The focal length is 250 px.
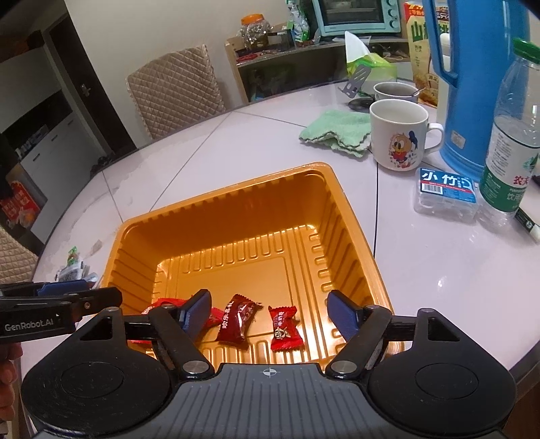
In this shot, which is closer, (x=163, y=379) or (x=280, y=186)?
(x=163, y=379)

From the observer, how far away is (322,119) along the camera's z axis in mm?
429

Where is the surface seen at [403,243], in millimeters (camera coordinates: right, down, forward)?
(150, 11, 255)

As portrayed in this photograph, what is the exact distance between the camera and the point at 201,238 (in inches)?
12.14

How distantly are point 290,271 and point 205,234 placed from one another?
0.377 feet

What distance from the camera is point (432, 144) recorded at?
0.345m

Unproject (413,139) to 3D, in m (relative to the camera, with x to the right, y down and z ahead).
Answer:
(0.185, -0.121, 0.270)

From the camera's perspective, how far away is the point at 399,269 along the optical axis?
0.781 ft

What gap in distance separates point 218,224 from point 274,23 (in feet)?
4.319

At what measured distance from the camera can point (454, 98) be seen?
0.785 ft

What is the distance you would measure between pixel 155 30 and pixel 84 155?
2.156 metres

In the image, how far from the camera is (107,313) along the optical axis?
0.075 meters

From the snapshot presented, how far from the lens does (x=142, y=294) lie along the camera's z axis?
27.7cm

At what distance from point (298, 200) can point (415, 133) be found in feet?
0.583

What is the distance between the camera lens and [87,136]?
240.2 cm

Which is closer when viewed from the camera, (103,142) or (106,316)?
(106,316)

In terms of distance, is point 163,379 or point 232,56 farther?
point 232,56
